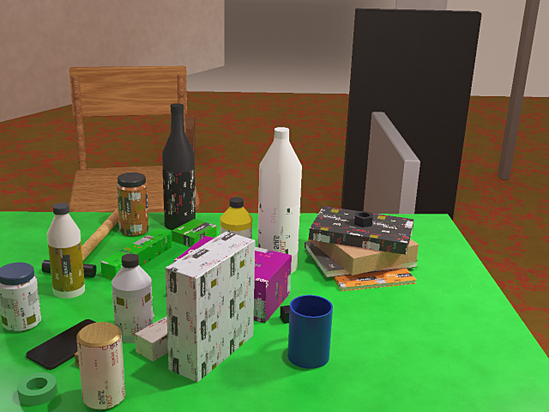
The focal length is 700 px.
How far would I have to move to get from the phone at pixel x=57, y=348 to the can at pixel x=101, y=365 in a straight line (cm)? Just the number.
20.6
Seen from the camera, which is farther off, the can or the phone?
phone
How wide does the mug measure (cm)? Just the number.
7.1
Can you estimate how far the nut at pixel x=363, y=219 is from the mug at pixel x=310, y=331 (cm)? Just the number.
40.4
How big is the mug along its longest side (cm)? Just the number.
12.4
